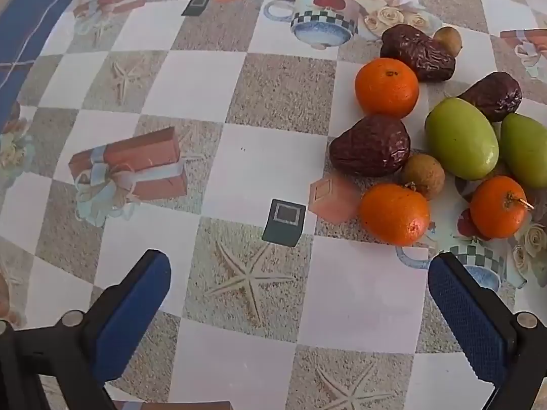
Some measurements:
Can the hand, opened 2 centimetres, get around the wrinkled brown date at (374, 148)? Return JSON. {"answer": false}
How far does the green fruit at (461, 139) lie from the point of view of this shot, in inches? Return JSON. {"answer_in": 6.0}
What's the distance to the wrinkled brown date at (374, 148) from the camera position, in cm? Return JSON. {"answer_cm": 15.7}
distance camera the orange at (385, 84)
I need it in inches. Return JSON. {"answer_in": 6.6}
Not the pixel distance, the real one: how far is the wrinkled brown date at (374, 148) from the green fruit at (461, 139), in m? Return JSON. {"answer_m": 0.051}
